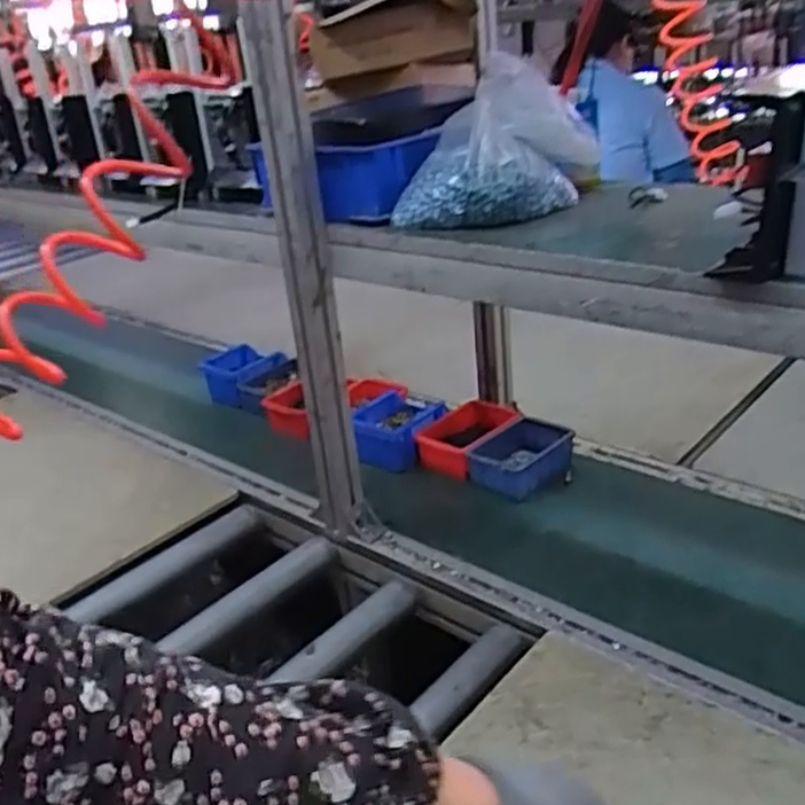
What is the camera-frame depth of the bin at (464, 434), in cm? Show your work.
Edges: (489, 401), (430, 470)
Physical size across the view ≈ 13.5 cm
Size in pixels = √((489 − 430)² + (470 − 401)²) = 91 px
Focal length ≈ 810 px
Distance from the camera = focal length × physical size ÷ size in pixels = 810 × 13.5 ÷ 91 = 120.2 cm
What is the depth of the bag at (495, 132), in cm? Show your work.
Edges: (514, 54), (407, 230)
Physical size across the view ≈ 21.9 cm
Size in pixels = √((514 − 407)² + (230 − 54)²) = 206 px
Distance from the camera = focal length × physical size ÷ size in pixels = 810 × 21.9 ÷ 206 = 86.1 cm
